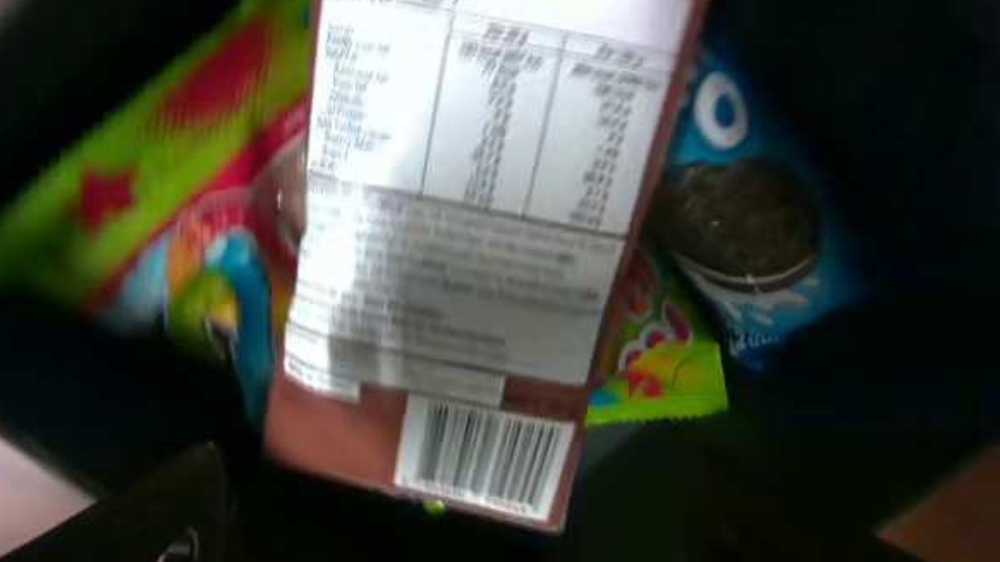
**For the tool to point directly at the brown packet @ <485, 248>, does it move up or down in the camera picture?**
up

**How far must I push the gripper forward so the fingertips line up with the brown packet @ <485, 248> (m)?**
0.030

